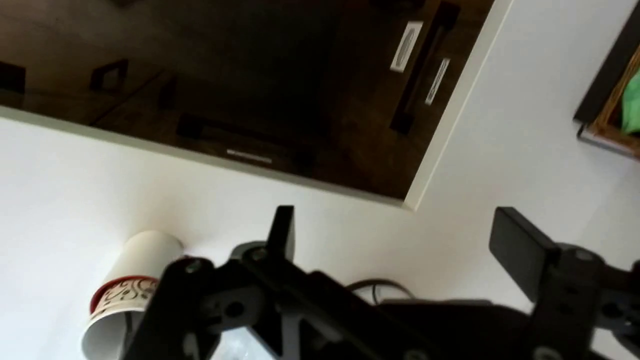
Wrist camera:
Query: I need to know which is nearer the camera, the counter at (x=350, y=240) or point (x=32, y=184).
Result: point (x=32, y=184)
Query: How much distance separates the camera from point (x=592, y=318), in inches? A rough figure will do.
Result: 3in
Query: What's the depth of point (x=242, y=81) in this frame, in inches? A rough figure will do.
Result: 49in
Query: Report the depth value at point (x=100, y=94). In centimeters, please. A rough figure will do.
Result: 62cm
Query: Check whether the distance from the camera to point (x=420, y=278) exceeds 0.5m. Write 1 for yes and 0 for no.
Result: 1
